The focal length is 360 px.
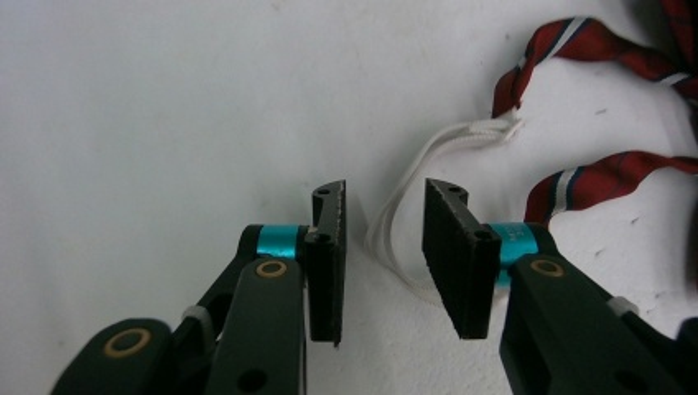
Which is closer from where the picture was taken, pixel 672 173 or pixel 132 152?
pixel 132 152

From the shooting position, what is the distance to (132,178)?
0.360 ft

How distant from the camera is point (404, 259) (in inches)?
4.69

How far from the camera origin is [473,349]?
4.71 inches

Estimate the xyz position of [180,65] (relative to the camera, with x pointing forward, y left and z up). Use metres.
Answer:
(0.114, 0.054, 0.042)

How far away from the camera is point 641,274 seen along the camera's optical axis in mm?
130

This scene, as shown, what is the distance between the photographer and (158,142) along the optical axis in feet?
0.36

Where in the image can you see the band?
[578,50]

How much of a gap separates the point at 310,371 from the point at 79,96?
0.365ft

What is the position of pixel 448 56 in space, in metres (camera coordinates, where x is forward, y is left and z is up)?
(0.126, -0.035, 0.050)

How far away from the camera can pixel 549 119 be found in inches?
5.09

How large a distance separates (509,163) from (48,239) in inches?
5.89

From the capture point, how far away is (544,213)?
11.4 centimetres

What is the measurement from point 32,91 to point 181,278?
0.07 meters

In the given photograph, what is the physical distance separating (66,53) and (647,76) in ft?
0.65

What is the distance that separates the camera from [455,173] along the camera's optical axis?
0.405 feet

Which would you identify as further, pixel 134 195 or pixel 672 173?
pixel 672 173
